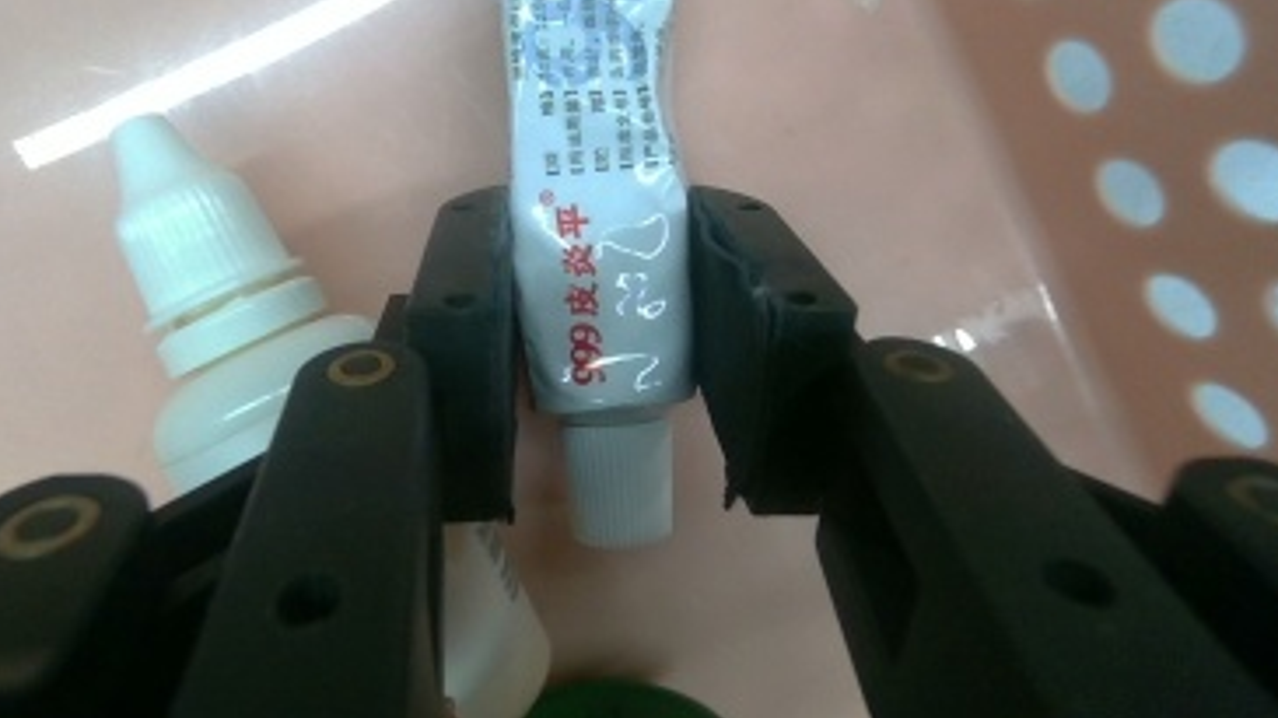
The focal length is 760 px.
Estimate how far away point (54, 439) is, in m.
0.111
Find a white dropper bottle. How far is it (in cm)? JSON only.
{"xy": [211, 316], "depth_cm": 8.6}
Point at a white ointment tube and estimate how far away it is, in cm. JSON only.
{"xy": [589, 180], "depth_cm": 9.0}
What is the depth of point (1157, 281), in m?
0.091
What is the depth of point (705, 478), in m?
0.112
